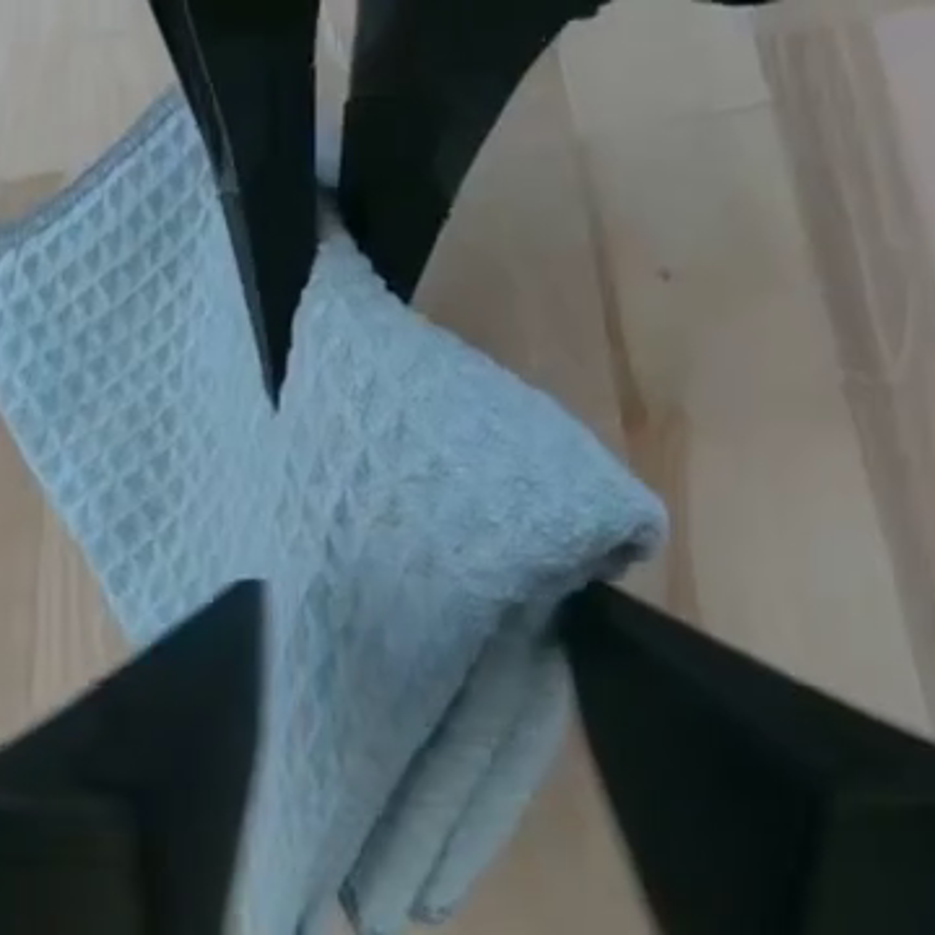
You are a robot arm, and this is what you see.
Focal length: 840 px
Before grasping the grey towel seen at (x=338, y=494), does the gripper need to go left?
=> Yes
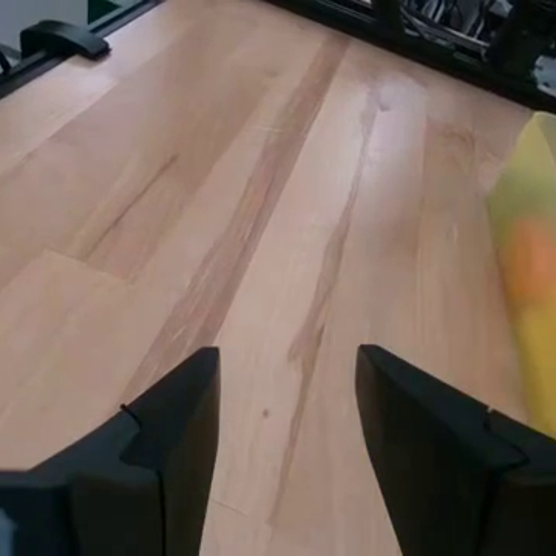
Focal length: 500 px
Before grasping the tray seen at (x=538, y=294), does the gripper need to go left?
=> No
